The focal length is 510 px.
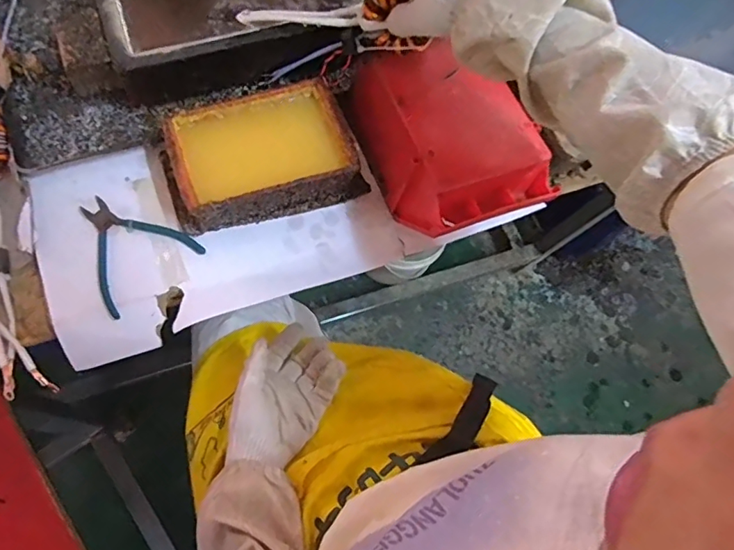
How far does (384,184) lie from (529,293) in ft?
3.328

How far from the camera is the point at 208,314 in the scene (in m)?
0.541

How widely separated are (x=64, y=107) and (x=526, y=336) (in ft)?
4.187

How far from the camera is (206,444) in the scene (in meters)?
0.529

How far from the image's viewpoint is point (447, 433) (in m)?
0.487

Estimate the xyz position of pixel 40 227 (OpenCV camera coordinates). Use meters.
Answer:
(-0.378, -0.055, 0.541)

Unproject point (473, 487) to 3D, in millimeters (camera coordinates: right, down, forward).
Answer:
(60, 125, 315)

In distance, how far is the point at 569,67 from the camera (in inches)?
15.40

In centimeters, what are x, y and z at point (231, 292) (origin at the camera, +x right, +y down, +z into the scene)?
(-15.4, 1.9, 55.9)

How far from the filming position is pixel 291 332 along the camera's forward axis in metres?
0.568

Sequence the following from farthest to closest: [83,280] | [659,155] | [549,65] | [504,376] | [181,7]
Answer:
[504,376], [181,7], [83,280], [549,65], [659,155]

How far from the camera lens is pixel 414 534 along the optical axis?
30.3 centimetres

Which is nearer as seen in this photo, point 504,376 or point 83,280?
point 83,280

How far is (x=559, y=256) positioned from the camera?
1592 mm

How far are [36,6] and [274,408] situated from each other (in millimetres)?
639

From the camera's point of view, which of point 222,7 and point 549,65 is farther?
point 222,7

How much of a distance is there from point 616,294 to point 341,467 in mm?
1335

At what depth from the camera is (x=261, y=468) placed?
0.465 metres

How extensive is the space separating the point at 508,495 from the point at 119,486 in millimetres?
902

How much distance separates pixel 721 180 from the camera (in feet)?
1.080

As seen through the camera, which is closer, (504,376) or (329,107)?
(329,107)

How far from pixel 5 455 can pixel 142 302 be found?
9.29 inches

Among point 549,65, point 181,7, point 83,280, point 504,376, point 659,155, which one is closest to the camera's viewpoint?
point 659,155
